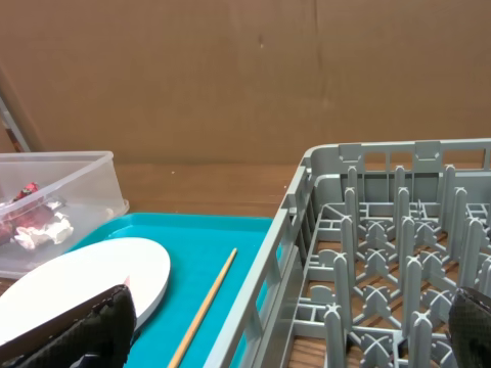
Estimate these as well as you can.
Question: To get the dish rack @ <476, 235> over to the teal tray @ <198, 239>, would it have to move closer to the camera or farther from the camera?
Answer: Farther

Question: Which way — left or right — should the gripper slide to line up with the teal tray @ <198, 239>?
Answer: Left

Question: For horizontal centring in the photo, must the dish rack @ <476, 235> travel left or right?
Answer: Left

